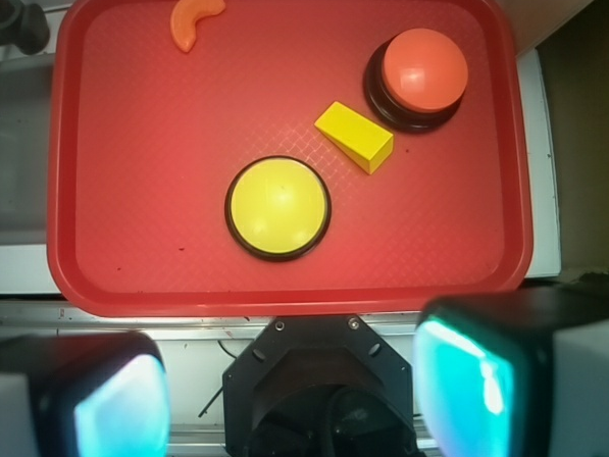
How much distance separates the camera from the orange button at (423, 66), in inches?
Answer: roughly 11.0 inches
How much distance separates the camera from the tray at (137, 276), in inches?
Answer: roughly 11.6 inches
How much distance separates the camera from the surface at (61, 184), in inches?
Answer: roughly 11.2 inches
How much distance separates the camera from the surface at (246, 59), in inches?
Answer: roughly 12.3 inches
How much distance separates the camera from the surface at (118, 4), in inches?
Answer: roughly 12.1 inches
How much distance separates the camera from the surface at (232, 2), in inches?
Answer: roughly 12.4 inches
